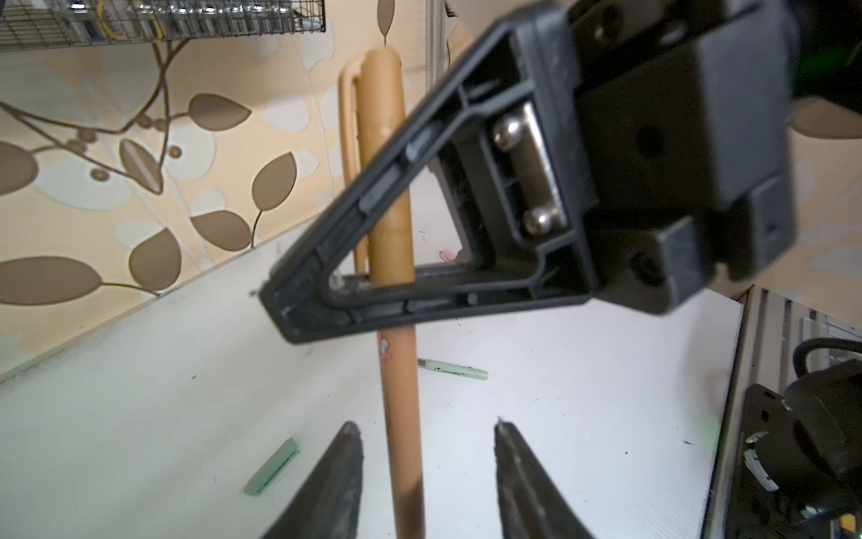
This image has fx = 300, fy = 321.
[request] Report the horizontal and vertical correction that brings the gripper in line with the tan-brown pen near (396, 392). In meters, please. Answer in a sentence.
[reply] Shift 0.009 meters left and 0.018 meters up.
